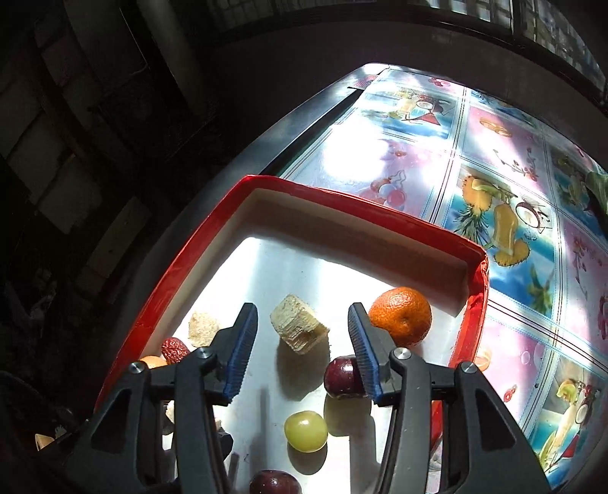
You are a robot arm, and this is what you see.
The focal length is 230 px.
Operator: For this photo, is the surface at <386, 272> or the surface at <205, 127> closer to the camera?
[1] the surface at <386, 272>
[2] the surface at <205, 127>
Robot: 1
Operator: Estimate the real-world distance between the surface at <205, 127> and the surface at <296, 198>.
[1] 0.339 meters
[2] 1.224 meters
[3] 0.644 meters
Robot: 2
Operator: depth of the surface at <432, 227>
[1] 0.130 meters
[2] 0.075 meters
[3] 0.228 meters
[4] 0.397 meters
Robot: 1
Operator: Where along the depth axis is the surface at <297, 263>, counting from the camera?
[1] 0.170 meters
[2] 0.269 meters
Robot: 1
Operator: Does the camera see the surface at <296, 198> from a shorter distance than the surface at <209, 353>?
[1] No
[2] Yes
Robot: 1
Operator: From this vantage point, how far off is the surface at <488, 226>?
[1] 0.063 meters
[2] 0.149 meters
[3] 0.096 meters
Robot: 2
